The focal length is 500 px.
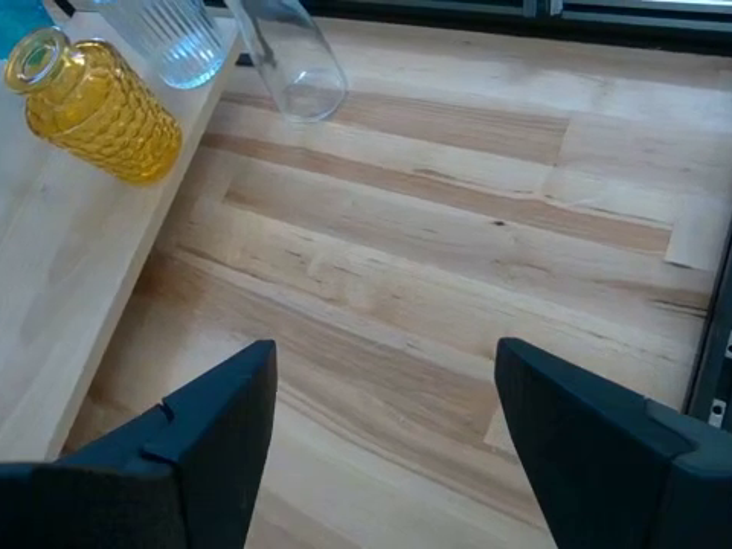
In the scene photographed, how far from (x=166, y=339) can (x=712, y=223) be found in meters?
0.37

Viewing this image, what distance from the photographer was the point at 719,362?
0.26 metres

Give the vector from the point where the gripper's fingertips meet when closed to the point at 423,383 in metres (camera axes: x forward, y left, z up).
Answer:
(0.198, -0.029, -0.049)

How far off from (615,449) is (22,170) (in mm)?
476

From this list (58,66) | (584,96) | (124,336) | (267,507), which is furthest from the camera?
(124,336)

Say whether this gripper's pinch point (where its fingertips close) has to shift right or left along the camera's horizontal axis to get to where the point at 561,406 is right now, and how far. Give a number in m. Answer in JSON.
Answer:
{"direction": "right", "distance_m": 0.026}

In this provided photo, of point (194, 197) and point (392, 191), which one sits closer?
point (392, 191)

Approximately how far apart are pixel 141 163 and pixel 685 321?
0.35 m

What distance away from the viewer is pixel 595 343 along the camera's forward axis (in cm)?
28.9

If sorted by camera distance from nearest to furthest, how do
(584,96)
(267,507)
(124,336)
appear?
(267,507) → (584,96) → (124,336)

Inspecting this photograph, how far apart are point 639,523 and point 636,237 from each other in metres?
0.27

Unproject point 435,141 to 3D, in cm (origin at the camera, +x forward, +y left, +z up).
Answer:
(35.7, -5.0, 9.6)

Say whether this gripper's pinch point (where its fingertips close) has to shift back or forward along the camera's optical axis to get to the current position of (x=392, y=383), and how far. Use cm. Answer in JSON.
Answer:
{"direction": "forward", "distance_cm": 20.2}

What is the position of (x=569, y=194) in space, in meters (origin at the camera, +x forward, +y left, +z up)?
(0.320, -0.130, 0.051)

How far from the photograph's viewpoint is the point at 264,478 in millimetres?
314

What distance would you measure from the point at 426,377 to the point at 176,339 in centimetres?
18.8

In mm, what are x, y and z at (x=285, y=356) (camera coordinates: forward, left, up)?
(336, 55, -56)

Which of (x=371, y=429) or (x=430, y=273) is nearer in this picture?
(x=371, y=429)

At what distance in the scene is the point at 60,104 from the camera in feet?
0.91

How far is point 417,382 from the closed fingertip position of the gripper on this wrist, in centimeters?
20.7

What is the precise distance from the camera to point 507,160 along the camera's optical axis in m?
0.34

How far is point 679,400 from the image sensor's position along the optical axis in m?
0.27

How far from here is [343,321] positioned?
1.093 feet

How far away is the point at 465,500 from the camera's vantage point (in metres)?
0.28

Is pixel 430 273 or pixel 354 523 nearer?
pixel 354 523

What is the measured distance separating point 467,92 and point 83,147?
0.26m

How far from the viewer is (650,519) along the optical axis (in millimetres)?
63
